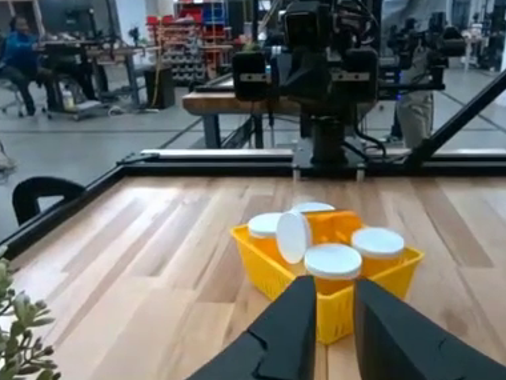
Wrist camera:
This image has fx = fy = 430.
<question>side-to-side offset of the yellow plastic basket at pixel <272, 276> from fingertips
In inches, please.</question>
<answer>1.4in to the left to line up with the yellow plastic basket at pixel <272, 276>.</answer>
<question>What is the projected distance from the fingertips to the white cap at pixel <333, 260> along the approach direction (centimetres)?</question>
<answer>Roughly 21.1cm ahead of the tips.</answer>
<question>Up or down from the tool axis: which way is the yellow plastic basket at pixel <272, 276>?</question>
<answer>In the gripper's frame, pointing straight at the yellow plastic basket at pixel <272, 276> requires the gripper to move down.</answer>
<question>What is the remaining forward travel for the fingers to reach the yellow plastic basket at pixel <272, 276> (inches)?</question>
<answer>Roughly 9.3in.</answer>
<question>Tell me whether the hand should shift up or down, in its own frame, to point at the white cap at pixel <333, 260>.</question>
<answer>For pointing at the white cap at pixel <333, 260>, the required vertical shift in the end effector's frame is down.</answer>
